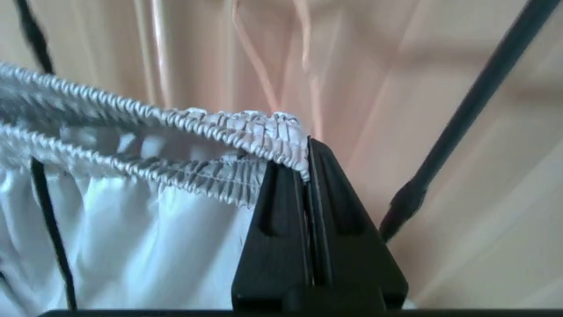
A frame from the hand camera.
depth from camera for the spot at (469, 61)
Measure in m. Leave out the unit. 0.452
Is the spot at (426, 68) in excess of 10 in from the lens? Yes.
